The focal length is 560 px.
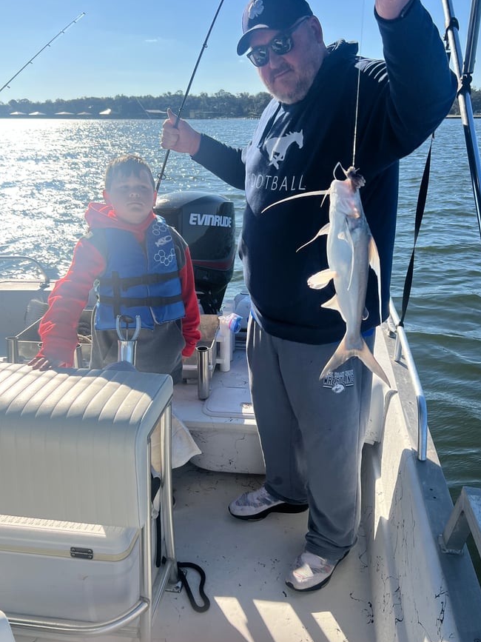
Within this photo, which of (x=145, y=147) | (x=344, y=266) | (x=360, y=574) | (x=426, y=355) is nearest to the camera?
(x=344, y=266)

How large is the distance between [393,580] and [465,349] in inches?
215

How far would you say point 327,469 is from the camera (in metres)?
2.30

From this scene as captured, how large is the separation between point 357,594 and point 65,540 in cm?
130

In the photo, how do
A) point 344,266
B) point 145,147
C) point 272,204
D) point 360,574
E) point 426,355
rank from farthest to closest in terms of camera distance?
1. point 145,147
2. point 426,355
3. point 360,574
4. point 272,204
5. point 344,266

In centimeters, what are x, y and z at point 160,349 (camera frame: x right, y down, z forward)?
(-41, 14, 288)

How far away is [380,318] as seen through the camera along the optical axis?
6.95 feet

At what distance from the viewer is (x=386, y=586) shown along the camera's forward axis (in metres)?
2.16

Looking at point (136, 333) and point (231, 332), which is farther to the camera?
point (231, 332)

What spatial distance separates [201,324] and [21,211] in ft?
61.3

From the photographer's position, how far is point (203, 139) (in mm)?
2753

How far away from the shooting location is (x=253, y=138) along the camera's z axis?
2398 mm

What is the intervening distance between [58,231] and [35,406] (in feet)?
49.6

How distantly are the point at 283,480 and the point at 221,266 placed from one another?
1.90 m

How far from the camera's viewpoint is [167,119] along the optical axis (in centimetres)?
280

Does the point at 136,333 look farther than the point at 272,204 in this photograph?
Yes

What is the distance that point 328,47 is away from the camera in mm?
2158

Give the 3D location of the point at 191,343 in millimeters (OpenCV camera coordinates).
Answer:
(-263, 119, 3022)

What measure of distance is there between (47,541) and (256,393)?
107 centimetres

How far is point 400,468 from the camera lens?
224 cm

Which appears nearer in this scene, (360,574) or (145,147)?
(360,574)

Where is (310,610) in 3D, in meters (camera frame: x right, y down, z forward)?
(0.29, 1.21, 2.34)

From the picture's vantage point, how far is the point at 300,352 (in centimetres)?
224
